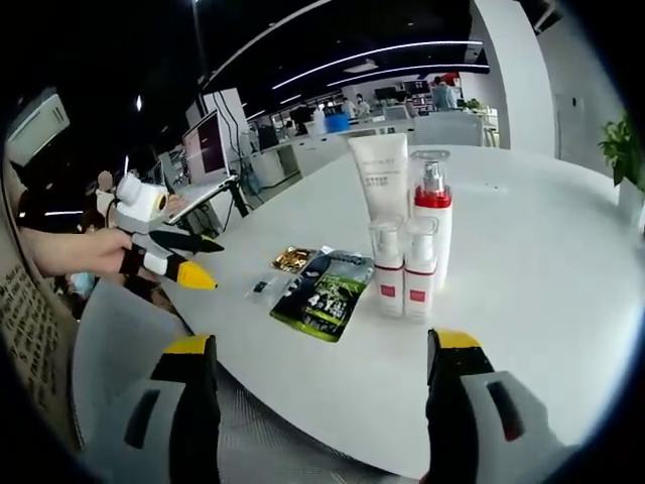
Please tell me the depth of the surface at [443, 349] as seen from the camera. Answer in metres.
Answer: Somewhere near 0.079 m.
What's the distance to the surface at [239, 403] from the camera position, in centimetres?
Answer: Around 16.9 cm.
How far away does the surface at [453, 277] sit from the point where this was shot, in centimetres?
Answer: The surface at [453, 277] sits about 23.9 cm away.
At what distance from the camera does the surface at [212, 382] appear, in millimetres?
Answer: Roughly 61 mm.
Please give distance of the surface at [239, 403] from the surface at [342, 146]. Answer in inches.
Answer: Best guess: 107.3 in.
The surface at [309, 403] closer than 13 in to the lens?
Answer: yep
